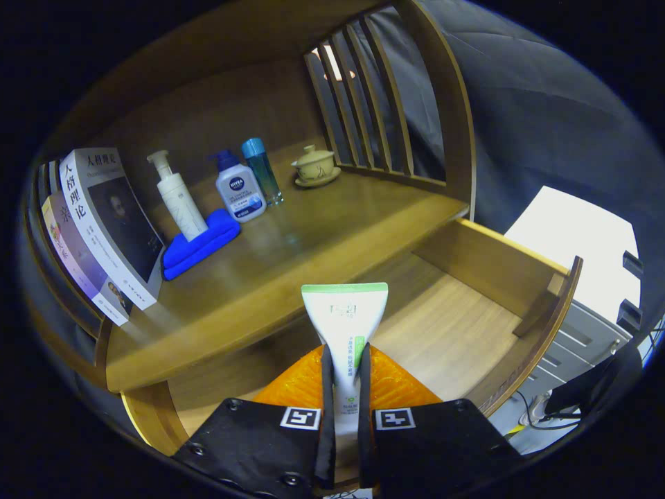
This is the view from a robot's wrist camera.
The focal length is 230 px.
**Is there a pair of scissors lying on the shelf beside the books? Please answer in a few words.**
No, there is not.

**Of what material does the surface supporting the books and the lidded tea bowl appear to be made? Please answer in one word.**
Wood

**Along the camera's viewing axis, how much farther is the lidded tea cup at pixel column 315, row 165 than the wooden countertop at pixel column 291, row 256? Round it.**
14 cm

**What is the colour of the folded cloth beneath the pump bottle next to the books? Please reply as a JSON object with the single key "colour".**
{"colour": "blue"}

